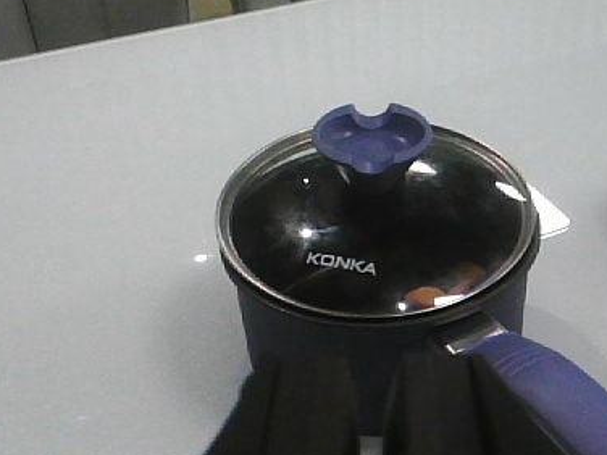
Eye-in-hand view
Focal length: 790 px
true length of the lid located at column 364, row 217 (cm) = 17
